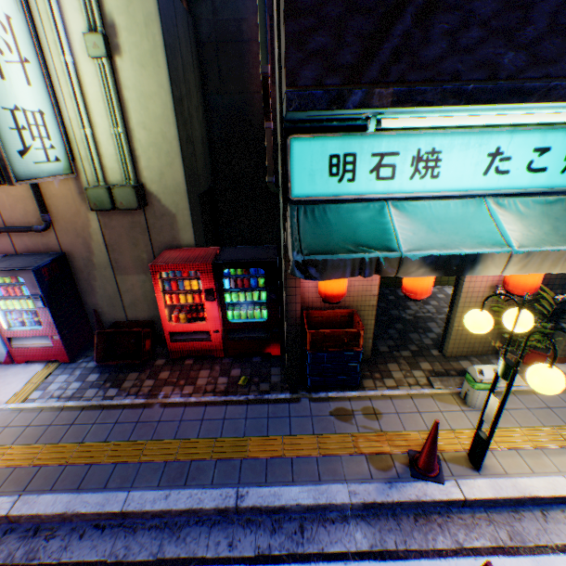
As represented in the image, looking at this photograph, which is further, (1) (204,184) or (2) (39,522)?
(1) (204,184)

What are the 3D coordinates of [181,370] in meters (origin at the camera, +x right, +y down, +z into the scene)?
(-1.99, 1.71, 5.80)

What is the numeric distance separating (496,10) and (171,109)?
4569mm

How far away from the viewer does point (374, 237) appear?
371 centimetres

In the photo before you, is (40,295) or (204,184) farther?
(204,184)

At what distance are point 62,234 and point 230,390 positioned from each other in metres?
4.54

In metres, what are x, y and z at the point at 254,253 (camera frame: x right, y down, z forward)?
(-0.54, -0.55, 5.58)

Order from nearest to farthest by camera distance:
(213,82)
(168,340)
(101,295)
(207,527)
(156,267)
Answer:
(207,527) < (156,267) < (168,340) < (101,295) < (213,82)

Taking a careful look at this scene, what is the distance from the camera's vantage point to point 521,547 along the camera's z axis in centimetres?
333

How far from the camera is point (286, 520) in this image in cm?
361

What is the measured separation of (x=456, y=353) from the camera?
593 cm

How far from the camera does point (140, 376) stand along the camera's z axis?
569cm

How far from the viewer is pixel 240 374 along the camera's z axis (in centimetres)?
567

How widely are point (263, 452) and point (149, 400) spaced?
224 centimetres

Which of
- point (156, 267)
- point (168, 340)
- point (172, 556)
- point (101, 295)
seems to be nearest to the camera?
point (172, 556)

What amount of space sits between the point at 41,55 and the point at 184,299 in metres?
4.44

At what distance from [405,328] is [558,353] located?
2640 mm

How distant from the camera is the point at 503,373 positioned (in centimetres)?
332

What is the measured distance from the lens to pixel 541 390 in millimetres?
2787

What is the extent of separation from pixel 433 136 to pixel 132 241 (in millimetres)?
5506

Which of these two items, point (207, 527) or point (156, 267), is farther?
point (156, 267)

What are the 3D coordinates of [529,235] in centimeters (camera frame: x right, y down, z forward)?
(305, -59, 370)

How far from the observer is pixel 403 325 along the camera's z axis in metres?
7.02
